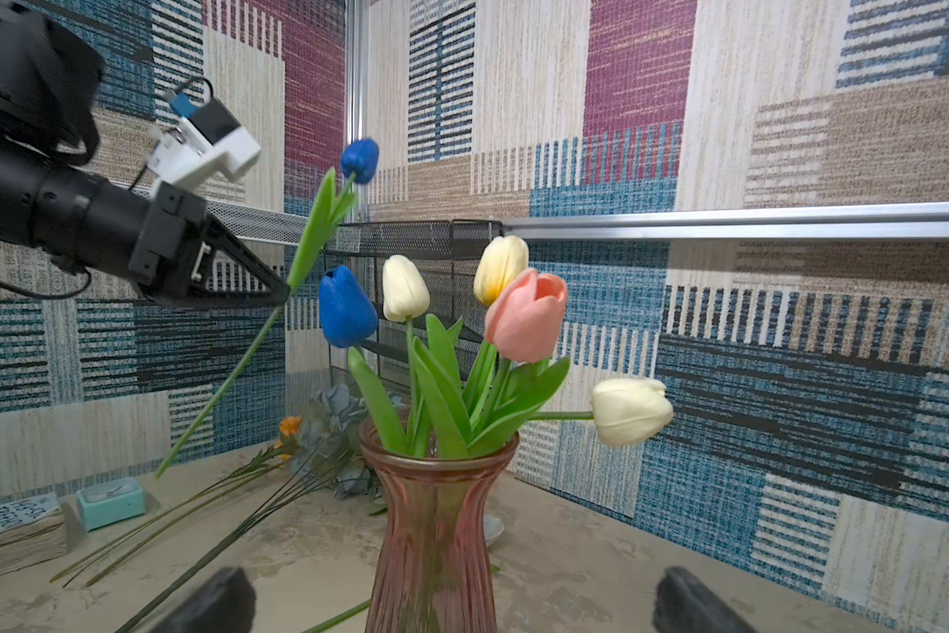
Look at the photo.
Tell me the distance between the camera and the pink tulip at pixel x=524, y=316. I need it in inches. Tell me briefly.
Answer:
Approximately 7.1 inches.
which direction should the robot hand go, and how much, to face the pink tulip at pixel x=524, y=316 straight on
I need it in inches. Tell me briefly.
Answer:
1.3 inches right and 0.8 inches up, then it's aligned.
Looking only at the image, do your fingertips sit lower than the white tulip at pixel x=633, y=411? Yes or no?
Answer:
Yes.
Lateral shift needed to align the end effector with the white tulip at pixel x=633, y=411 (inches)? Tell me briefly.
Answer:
Approximately 3.9 inches right.
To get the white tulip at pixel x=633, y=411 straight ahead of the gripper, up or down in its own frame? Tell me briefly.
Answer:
Go down.
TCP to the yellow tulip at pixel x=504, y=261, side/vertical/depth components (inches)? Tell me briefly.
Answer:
Looks like 1.4 inches right, 0.6 inches up and 8.0 inches forward.
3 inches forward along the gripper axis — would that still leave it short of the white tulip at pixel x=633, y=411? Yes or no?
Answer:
yes
